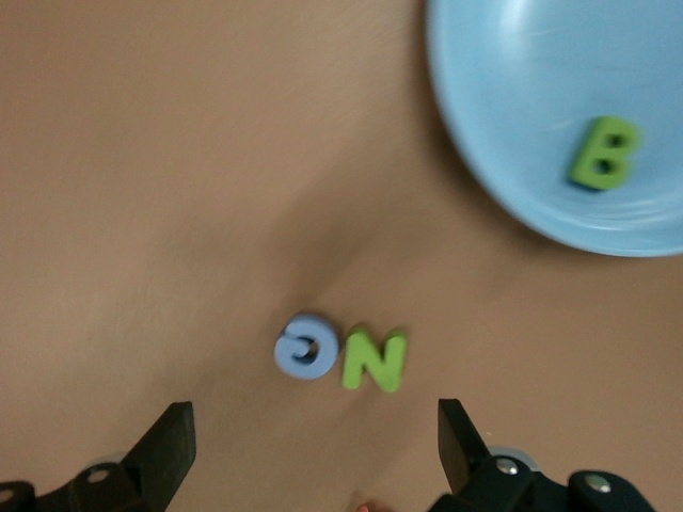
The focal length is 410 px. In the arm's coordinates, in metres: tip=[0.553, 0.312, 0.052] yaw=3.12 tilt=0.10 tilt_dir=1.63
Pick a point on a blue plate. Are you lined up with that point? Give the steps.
Blue plate: pixel (512, 118)
Spot straight below the gripper: (321, 352)
Error right in the image ≈ 0.092 m
Error up in the image ≈ 0.114 m
Image right, in the arm's axes = (cos(yaw), sin(yaw)) = (cos(3.12), sin(3.12)) = (-1.000, 0.022)
Image up, in the arm's axes = (-sin(yaw), cos(yaw)) = (-0.022, -1.000)
Move = error right · image right + error up · image up = 0.092 · (-1.000, 0.022) + 0.114 · (-0.022, -1.000) = (-0.095, -0.112) m
Target = tip + move = (0.553, 0.312) + (-0.095, -0.112) = (0.458, 0.200) m
Length of the move = √((-0.095)² + (-0.112)²) = 0.147 m
Lined up (within 0.02 m)? 0.147 ≥ 0.02, so no
